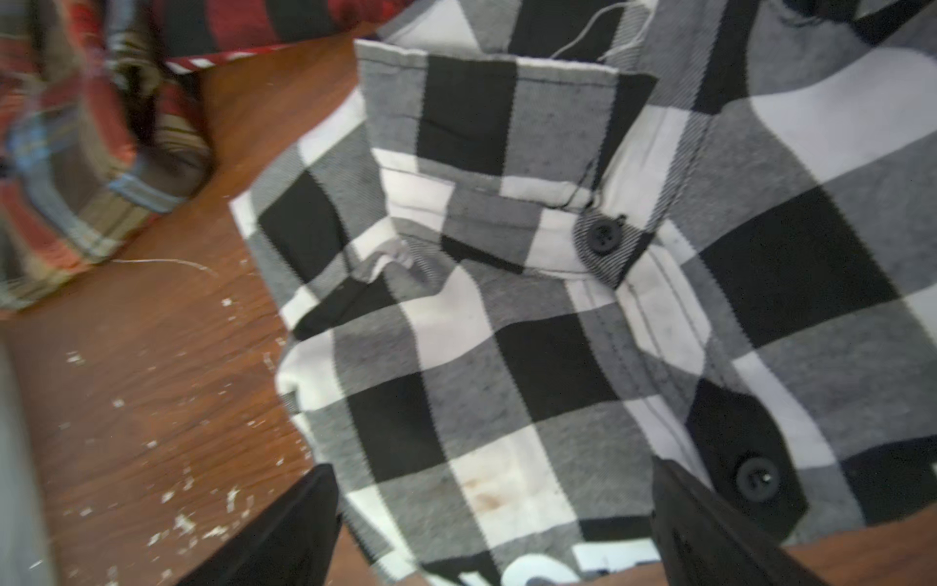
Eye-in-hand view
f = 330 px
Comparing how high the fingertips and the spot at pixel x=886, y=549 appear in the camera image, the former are higher.
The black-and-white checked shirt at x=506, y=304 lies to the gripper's right.
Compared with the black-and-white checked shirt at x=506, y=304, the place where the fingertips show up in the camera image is lower.
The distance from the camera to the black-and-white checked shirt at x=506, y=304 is 15.7 centimeters.
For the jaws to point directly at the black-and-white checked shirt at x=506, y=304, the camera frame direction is up.
